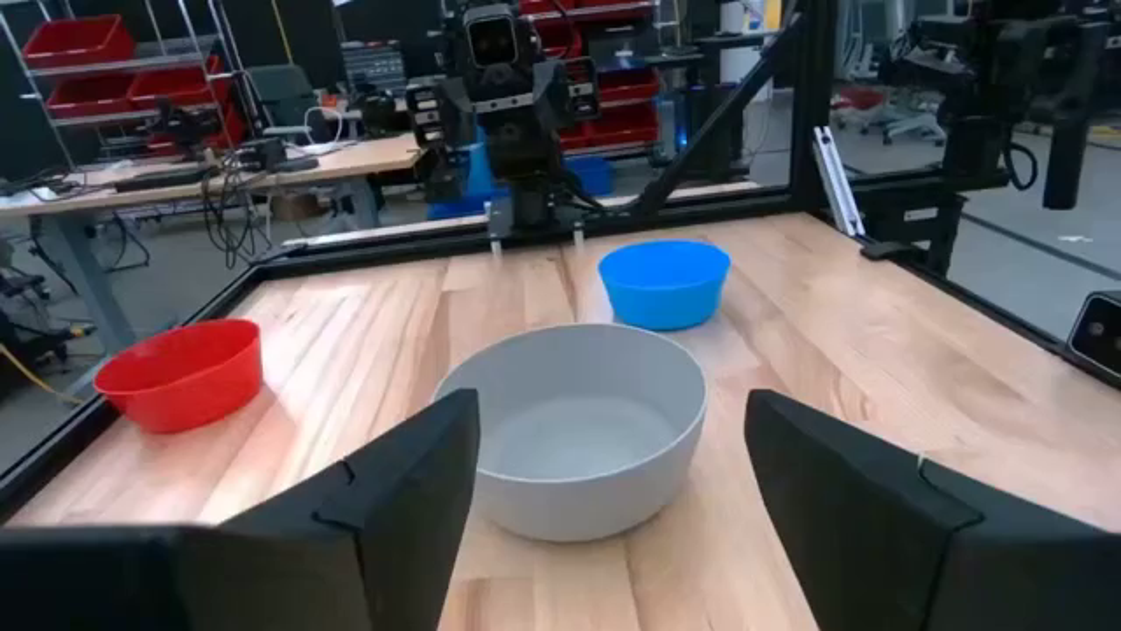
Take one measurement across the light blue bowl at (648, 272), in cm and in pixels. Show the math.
True size ≈ 10.5 cm
Opposite edges: (605, 285), (722, 285)
Size in pixels = 722 − 605 = 117 px
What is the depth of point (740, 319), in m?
0.52
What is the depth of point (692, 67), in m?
4.01
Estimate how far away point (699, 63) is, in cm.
392.8
